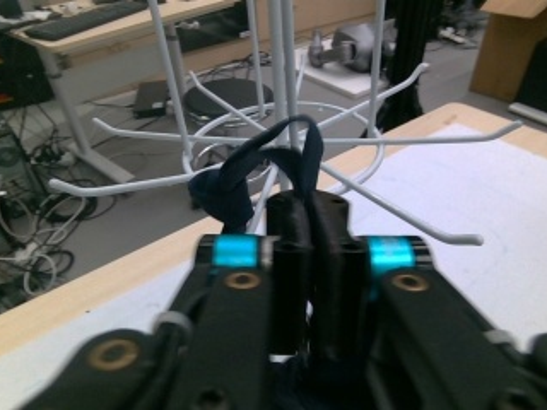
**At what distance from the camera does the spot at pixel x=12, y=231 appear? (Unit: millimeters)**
about 1386 millimeters

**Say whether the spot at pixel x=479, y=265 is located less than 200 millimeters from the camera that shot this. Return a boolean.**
false

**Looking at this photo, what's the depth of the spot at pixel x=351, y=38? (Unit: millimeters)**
about 2256 millimeters

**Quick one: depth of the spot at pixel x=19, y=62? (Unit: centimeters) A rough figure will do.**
about 217 centimeters

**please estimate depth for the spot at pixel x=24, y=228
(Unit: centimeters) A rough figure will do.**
about 140 centimeters

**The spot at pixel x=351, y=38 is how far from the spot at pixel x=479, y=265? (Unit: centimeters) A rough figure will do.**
about 218 centimeters

